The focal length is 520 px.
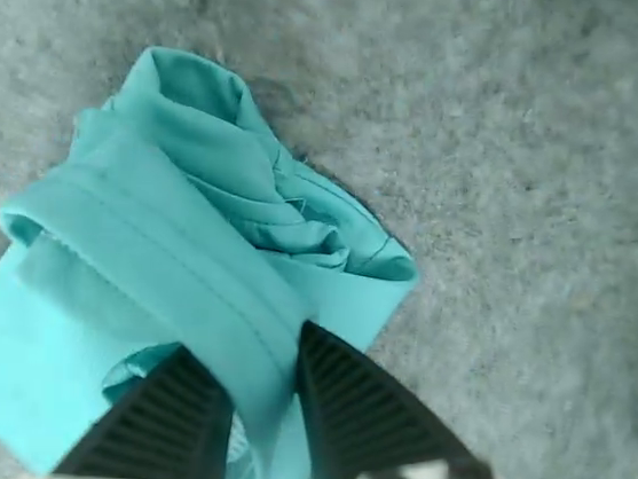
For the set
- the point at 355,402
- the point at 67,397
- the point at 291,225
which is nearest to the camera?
the point at 355,402

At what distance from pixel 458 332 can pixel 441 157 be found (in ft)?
0.220

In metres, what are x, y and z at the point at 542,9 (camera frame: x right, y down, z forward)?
(0.077, -0.080, 0.182)

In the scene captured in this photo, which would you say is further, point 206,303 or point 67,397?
point 67,397

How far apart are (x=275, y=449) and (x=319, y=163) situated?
3.99 inches

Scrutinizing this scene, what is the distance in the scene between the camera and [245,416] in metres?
0.114

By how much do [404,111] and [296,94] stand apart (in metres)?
0.040

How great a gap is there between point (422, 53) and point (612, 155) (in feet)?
0.253

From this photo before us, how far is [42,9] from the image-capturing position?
182 mm

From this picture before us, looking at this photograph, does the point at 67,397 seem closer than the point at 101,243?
No

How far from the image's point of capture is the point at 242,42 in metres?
0.184

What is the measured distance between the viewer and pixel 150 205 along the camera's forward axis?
11.5 cm

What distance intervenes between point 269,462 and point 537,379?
0.396 ft

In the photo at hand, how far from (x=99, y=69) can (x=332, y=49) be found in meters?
0.085

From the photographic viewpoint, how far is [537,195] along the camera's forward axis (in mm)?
192

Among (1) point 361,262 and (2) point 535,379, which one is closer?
(1) point 361,262

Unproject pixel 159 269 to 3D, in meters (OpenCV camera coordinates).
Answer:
(-0.035, 0.007, 0.111)

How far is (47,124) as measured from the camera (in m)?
0.188

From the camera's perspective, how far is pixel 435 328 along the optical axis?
20.0 cm

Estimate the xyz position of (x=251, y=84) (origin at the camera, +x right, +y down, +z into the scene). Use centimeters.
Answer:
(-2.4, -5.6, 18.6)

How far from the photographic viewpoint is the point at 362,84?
186 millimetres

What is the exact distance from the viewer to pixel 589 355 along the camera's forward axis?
0.663 feet

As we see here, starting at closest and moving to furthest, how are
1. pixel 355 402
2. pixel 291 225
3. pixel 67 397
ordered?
pixel 355 402, pixel 291 225, pixel 67 397
